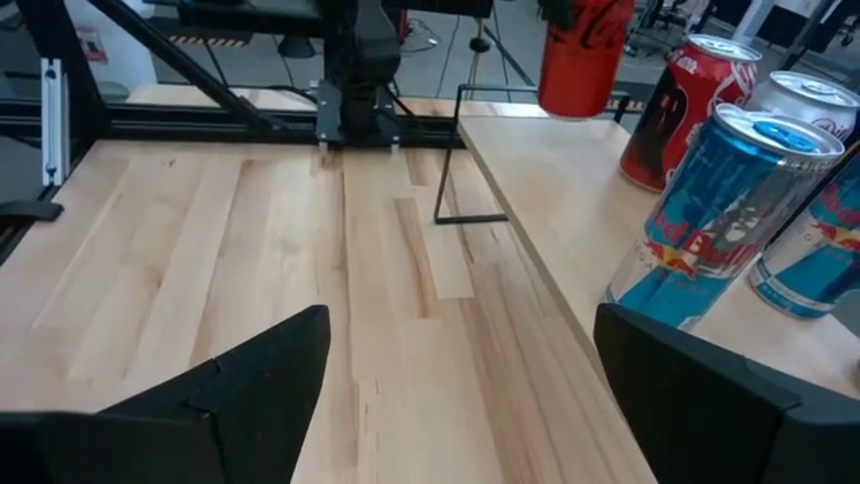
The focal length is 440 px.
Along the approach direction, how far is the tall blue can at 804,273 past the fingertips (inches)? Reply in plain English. Ignoring sideways offset, the tall blue can at 804,273 is ahead of the fingertips along the gripper's pointing direction by 6.5 in.
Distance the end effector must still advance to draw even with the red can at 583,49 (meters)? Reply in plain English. Measured along the approach axis, the fingertips are short of the red can at 583,49 by 0.296 m.
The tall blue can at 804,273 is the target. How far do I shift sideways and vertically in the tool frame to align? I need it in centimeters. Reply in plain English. The sideways and vertical offset from the gripper's axis to the tall blue can at 804,273 is 23.9 cm right and 6.3 cm down.
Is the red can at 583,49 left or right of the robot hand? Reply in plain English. Horizontally, the red can at 583,49 is offset from the gripper to the right.
